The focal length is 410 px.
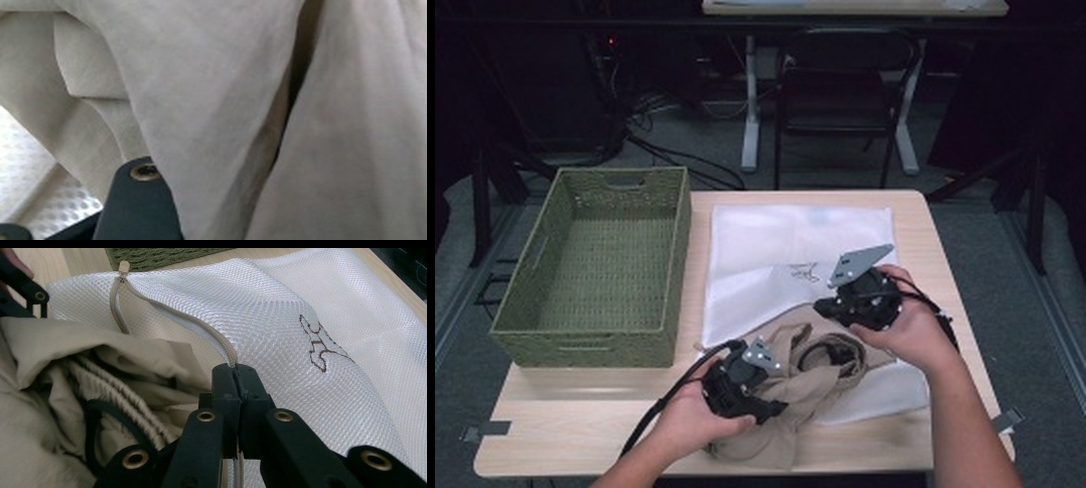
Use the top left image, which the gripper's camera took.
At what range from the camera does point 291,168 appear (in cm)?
6.4

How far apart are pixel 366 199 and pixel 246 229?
0.81 inches

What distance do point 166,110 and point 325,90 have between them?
27 millimetres

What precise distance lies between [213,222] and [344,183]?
2.2 cm

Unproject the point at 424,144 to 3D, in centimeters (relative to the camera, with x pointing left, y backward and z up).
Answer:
(-3.4, -6.1, -0.4)

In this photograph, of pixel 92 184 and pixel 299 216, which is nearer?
pixel 299 216

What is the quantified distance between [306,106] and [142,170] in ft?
0.116

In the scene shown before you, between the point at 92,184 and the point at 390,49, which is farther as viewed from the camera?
the point at 92,184

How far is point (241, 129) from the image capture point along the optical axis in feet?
0.227

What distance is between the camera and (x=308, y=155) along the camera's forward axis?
0.064 m

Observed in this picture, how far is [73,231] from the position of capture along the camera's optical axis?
0.253 feet

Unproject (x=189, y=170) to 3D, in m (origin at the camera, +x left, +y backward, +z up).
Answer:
(0.004, -0.069, -0.008)

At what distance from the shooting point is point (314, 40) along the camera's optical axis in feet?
0.242

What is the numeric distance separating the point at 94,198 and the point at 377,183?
0.388 feet

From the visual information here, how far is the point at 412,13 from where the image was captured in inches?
2.74

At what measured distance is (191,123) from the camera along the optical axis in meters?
0.069

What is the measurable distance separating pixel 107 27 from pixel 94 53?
37mm

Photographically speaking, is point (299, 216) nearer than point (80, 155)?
Yes

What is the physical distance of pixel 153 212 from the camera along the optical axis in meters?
0.070

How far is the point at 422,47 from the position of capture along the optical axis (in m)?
0.069

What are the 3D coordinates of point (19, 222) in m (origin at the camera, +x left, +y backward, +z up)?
(0.068, -0.154, -0.036)
